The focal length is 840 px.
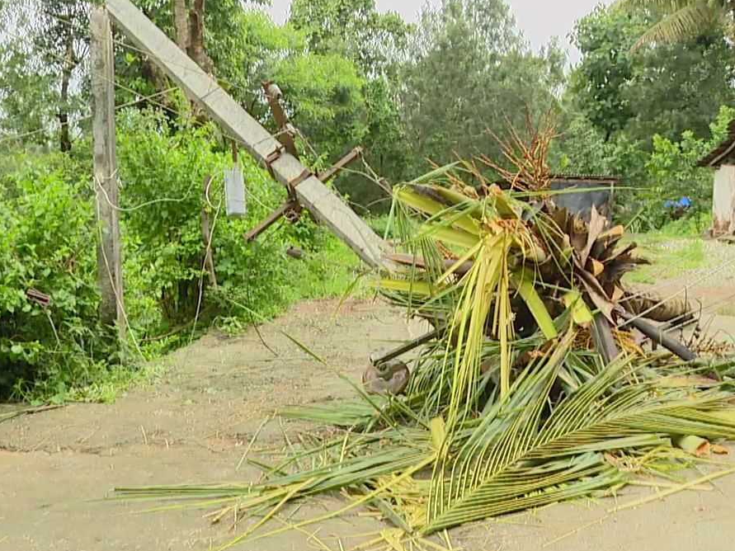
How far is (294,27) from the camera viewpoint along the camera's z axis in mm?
30348

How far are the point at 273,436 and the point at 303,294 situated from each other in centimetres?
791

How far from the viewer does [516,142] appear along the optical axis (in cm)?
445

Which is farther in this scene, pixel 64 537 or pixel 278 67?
pixel 278 67

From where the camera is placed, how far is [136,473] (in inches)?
184

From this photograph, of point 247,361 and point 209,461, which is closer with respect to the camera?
point 209,461

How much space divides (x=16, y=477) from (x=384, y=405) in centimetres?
208

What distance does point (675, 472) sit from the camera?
11.7ft

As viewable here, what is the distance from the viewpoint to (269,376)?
22.9 feet

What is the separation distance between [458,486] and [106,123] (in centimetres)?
481

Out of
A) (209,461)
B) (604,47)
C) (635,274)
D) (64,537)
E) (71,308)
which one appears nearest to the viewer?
(64,537)

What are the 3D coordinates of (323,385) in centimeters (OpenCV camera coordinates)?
(-33, 84, 644)

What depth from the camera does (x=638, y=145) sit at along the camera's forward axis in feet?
81.8

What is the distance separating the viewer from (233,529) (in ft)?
11.9

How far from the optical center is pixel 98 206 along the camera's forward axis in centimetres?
712

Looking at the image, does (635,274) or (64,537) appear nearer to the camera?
(64,537)

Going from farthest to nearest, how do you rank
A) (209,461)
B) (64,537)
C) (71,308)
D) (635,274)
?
(635,274) → (71,308) → (209,461) → (64,537)

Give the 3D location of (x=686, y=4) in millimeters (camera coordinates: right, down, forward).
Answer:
(8497, -7217, 21859)

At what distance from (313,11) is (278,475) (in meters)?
29.2

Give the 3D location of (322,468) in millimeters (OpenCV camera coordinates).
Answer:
(-207, 905, 3992)

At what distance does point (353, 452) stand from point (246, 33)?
51.9ft

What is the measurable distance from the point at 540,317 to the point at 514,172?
0.92m

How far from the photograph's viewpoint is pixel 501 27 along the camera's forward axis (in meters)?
31.3
